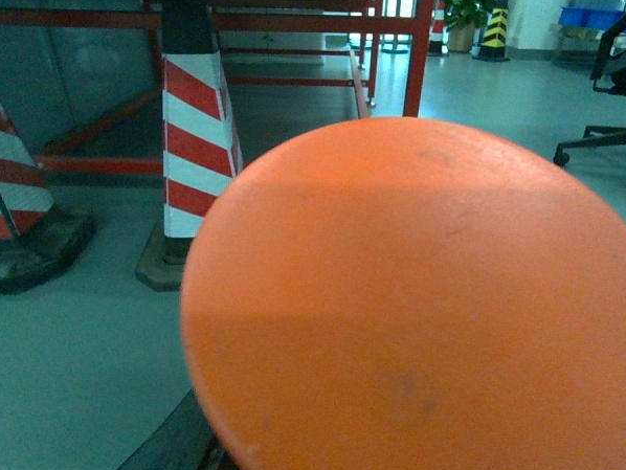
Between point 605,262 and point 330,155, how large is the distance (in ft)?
0.177

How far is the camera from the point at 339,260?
2.78 inches

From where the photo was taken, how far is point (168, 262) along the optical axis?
3.497ft

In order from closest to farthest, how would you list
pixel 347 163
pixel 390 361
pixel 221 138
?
1. pixel 390 361
2. pixel 347 163
3. pixel 221 138

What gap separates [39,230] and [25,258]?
99 mm

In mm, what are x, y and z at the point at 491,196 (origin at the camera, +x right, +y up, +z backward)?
(33, 7, -77)

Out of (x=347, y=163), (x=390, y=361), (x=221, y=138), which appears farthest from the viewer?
(x=221, y=138)

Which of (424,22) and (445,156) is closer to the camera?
(445,156)

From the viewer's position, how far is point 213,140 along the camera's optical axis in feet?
3.152

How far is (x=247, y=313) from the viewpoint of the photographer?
69mm

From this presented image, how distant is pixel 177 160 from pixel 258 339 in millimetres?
969

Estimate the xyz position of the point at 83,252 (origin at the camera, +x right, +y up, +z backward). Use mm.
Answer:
(-628, -49, -1164)

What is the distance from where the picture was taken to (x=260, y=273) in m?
0.072

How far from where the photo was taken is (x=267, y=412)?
61 mm

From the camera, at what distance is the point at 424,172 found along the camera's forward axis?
8.1cm

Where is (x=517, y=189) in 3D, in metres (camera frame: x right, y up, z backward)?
(0.039, 0.009, -0.079)

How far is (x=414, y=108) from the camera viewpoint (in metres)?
1.210

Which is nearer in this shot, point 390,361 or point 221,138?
point 390,361

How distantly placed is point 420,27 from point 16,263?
1.153 meters

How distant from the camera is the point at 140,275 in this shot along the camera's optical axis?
1045 millimetres

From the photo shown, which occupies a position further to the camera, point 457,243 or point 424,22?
point 424,22

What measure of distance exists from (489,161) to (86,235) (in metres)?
1.297
